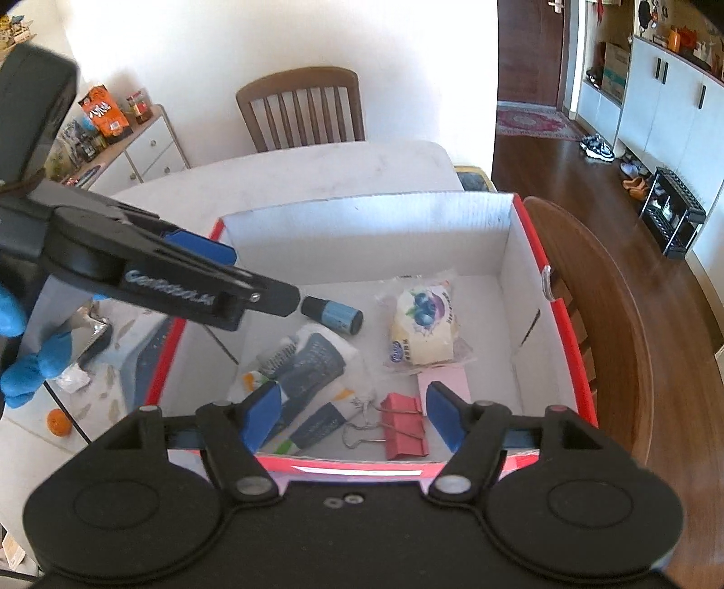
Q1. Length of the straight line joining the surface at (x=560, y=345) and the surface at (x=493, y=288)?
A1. about 15.2 cm

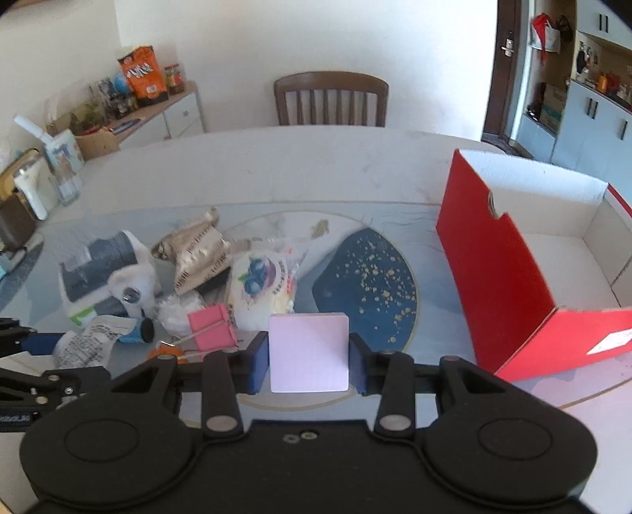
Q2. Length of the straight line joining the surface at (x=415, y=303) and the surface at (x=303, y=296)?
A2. about 10.1 cm

